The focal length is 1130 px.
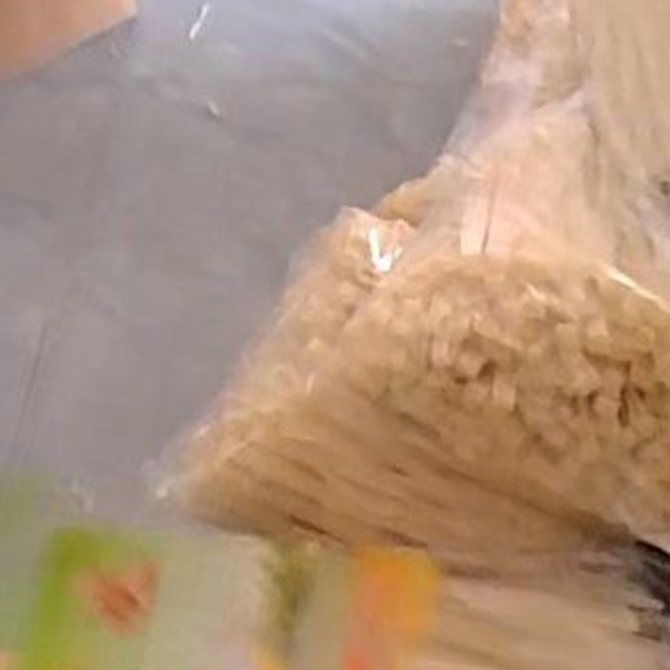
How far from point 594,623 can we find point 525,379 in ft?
0.668

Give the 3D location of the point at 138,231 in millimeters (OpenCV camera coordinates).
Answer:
(-275, -146, 1581)

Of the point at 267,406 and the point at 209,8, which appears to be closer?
the point at 267,406

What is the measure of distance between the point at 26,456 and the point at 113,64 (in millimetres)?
692

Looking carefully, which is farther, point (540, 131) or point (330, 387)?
point (540, 131)

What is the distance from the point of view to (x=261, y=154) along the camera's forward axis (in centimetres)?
160.0

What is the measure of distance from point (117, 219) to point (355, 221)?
0.647 m

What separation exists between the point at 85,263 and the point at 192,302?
0.178 m

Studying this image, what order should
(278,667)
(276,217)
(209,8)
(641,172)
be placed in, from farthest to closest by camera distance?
1. (209,8)
2. (276,217)
3. (641,172)
4. (278,667)

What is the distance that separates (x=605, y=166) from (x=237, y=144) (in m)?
0.712

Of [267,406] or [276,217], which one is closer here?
[267,406]

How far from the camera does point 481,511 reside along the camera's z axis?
95.2cm

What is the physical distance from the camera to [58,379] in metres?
1.460

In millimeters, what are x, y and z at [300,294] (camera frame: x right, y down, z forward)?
(-32, -38, 1054)

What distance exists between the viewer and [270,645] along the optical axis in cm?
40.9

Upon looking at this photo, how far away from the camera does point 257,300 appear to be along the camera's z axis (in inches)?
57.87

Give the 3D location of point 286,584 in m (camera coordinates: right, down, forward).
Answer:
(-0.017, 0.085, 0.403)

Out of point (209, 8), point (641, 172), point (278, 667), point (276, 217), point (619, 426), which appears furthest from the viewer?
point (209, 8)

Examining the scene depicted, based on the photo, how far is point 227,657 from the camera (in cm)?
40.8

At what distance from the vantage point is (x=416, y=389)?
0.891 metres

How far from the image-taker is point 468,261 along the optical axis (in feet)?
2.985

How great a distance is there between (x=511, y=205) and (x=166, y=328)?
0.627m

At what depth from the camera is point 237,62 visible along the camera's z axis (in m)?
1.769
